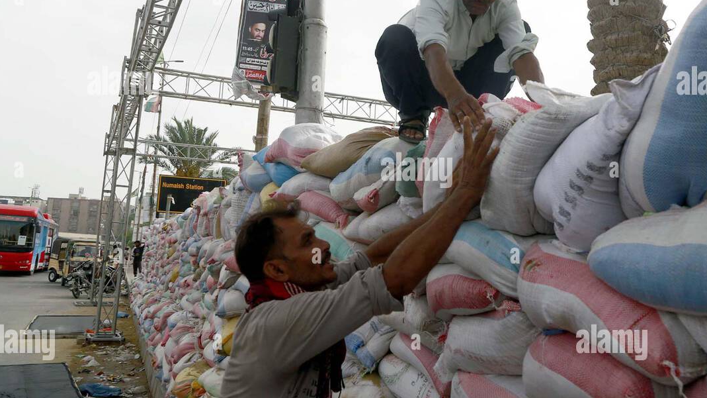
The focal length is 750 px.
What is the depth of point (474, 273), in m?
2.277
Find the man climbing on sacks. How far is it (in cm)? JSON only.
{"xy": [322, 309], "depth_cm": 207.9}
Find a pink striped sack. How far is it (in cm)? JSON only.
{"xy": [606, 311], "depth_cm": 177.3}
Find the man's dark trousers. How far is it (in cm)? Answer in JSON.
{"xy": [416, 75], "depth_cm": 317.9}
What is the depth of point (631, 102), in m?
1.787
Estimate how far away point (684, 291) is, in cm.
160.9
